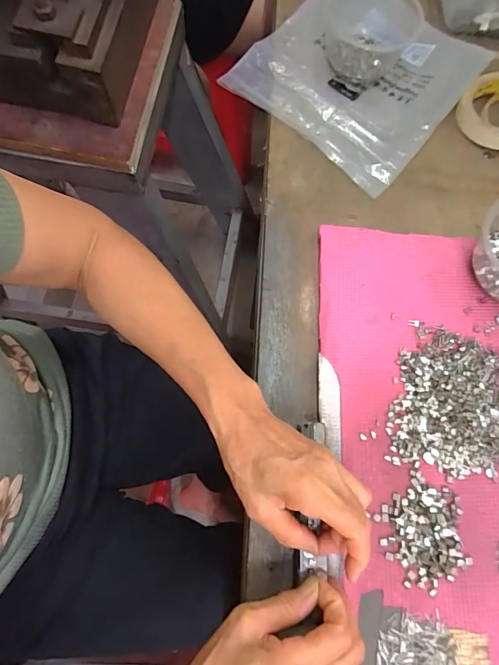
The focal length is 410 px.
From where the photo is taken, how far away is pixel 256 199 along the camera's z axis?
1.230 meters

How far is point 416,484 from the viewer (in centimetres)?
35.0

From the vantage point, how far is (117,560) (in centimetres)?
46.7

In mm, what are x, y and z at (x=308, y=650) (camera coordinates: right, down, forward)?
(38, 199, 253)

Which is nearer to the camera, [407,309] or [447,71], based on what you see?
[407,309]

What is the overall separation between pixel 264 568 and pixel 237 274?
907mm

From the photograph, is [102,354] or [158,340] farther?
[102,354]

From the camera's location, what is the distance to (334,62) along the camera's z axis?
490 mm

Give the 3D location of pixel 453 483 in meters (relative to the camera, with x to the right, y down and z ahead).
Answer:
(0.182, 0.134, 0.352)

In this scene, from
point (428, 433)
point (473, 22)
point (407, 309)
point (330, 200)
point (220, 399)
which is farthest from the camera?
point (473, 22)

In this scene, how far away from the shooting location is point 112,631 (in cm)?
43.7

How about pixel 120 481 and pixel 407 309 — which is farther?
pixel 120 481

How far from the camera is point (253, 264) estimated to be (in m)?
1.162

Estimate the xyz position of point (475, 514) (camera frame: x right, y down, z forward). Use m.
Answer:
(0.199, 0.159, 0.346)

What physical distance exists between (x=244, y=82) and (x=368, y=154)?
172 mm

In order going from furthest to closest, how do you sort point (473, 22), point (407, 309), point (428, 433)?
point (473, 22) → point (407, 309) → point (428, 433)

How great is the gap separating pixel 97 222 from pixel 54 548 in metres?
0.358

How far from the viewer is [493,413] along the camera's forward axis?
0.368 m

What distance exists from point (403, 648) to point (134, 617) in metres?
0.282

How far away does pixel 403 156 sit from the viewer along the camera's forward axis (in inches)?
18.14

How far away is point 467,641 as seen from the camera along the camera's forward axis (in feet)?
1.041

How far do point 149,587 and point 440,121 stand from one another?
0.625m

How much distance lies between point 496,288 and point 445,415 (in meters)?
0.139
